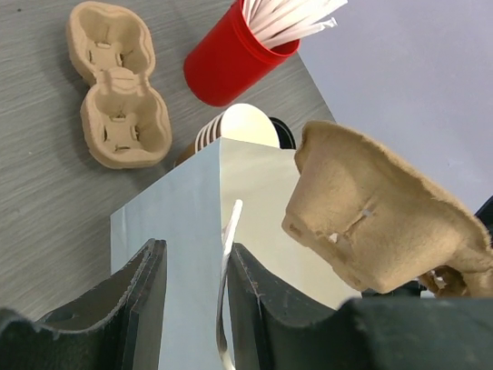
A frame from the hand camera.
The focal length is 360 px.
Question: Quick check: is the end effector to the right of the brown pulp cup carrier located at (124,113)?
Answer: Yes.

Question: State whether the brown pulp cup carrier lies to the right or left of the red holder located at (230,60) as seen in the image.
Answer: Left.

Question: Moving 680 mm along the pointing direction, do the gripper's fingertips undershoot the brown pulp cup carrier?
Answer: No.

